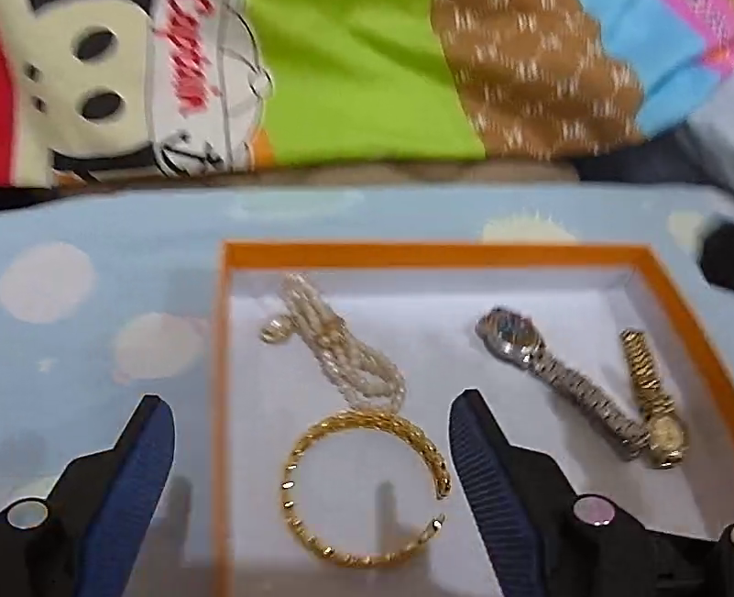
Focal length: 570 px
<question>How far from the camera would you say the spot at pixel (426,126) is?</question>
<answer>Approx. 0.372m.</answer>
<question>How far from the camera would you say the spot at pixel (516,456) is?</question>
<answer>Approx. 0.096m.</answer>
<question>How far from the camera would you say the spot at pixel (25,48) is?</question>
<answer>Approx. 0.245m.</answer>
